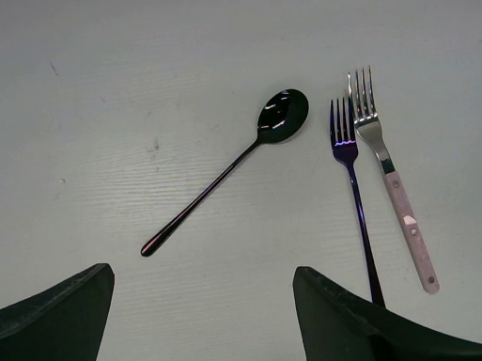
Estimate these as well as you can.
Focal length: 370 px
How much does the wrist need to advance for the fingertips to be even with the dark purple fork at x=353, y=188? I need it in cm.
Along the gripper's pointing direction, the dark purple fork at x=353, y=188 lies ahead of the fingertips by 16.6 cm.
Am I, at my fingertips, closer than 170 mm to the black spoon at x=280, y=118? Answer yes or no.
no
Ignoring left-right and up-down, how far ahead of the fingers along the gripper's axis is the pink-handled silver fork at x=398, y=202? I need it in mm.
The along-axis distance from the fingertips to the pink-handled silver fork at x=398, y=202 works out to 151 mm.
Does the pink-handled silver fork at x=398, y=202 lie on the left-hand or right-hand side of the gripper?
To grasp the pink-handled silver fork at x=398, y=202, the jaws have to slide right.
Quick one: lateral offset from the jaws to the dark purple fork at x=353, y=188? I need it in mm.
In the left-right direction, the dark purple fork at x=353, y=188 is displaced from the claw by 132 mm right.
